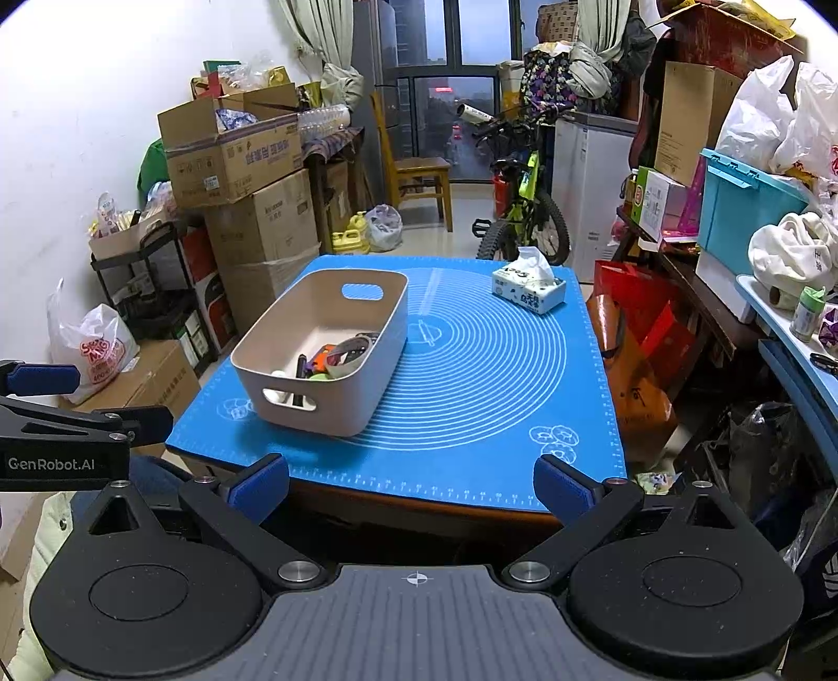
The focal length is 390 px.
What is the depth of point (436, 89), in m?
2.723
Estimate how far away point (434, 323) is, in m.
0.746
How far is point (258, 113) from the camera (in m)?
1.187
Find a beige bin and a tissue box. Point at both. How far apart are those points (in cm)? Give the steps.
Beige bin: pixel (312, 315), depth ≈ 72.0 cm
Tissue box: pixel (522, 287), depth ≈ 75.2 cm
Difference across the image ≈ 41.1 cm
Depth difference = 75.2 - 72.0 = 3.2 cm
Distance = √(difference across the image² + depth difference²) = √(41.1² + 3.2²) = 41.2 cm
